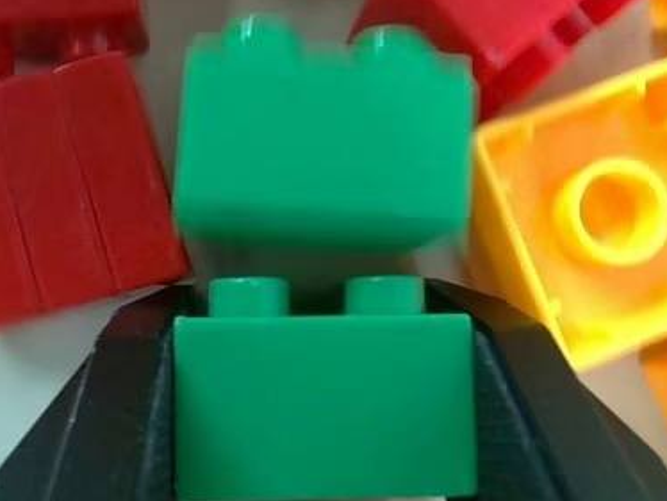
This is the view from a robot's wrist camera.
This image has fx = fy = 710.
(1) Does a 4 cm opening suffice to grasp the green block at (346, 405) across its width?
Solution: yes
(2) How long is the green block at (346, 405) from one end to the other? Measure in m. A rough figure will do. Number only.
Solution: 0.03
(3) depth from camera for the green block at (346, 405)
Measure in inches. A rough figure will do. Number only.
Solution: 3
